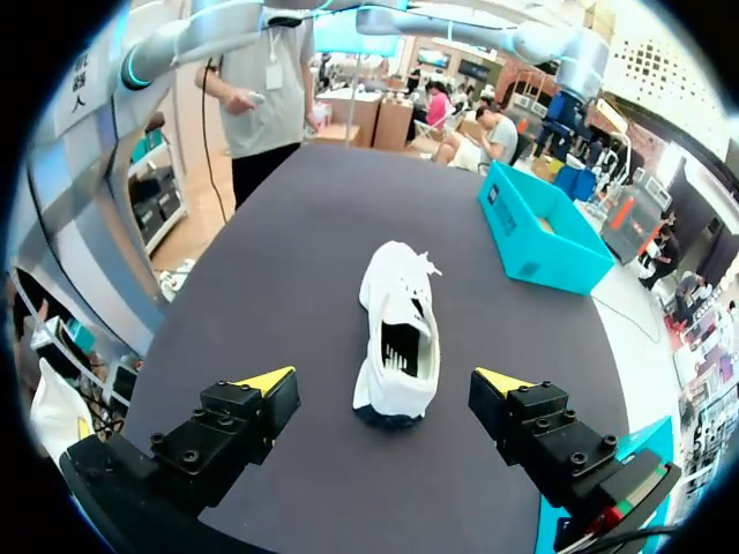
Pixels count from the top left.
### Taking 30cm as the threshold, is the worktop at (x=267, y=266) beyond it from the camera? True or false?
True.

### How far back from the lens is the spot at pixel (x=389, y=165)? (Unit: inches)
~29.9in.

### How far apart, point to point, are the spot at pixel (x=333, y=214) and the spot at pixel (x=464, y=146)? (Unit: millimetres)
~1721mm.

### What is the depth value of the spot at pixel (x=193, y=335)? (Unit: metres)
~0.289m.

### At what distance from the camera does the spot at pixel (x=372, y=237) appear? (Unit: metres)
~0.496m.

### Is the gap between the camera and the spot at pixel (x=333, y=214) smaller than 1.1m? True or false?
True.

